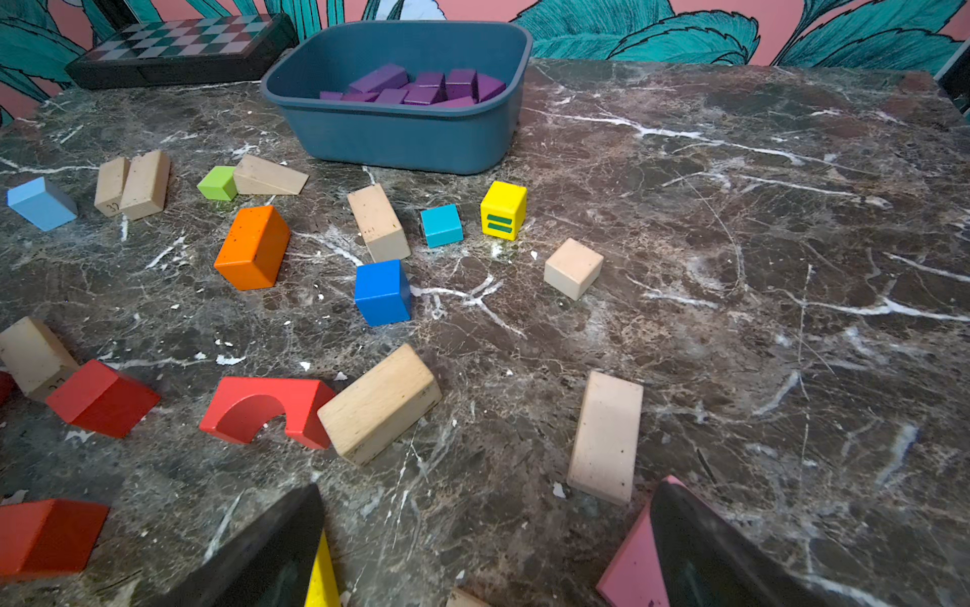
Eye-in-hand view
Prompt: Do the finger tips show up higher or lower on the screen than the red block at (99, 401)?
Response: In the shot, the finger tips appear lower than the red block at (99, 401).

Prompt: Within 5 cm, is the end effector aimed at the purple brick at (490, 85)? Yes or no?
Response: No

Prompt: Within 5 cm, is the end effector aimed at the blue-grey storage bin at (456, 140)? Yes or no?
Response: No

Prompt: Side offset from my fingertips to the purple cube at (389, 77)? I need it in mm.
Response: It comes to 106 mm to the left.

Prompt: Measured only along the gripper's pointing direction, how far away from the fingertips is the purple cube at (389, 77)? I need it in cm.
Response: Around 39 cm to go.

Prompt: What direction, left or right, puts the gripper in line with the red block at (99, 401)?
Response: Confirmed: left.

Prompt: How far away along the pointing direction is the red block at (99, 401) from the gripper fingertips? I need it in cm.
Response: It's 9 cm.

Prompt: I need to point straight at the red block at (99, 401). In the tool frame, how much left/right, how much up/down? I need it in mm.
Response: The sideways and vertical offset from the gripper's axis to the red block at (99, 401) is 224 mm to the left and 44 mm down.

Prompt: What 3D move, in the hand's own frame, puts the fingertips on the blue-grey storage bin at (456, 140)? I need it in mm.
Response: Move 23 mm to the left, 81 mm up and 259 mm forward.

